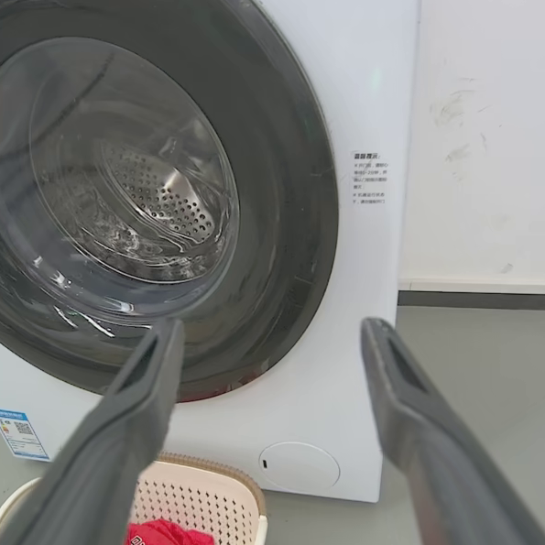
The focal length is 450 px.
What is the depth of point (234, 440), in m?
0.63
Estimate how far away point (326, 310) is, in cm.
49.0
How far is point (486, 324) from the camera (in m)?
1.04
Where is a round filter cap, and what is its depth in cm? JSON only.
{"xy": [299, 463], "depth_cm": 63.4}
